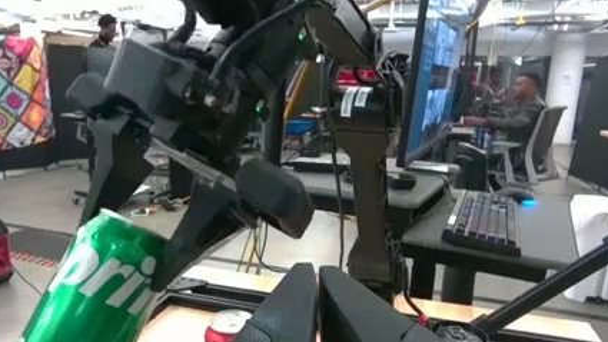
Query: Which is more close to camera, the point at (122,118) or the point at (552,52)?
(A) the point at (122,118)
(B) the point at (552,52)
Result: A
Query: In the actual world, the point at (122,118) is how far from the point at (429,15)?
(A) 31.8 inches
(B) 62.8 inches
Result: A
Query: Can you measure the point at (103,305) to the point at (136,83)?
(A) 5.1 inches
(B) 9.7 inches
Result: A
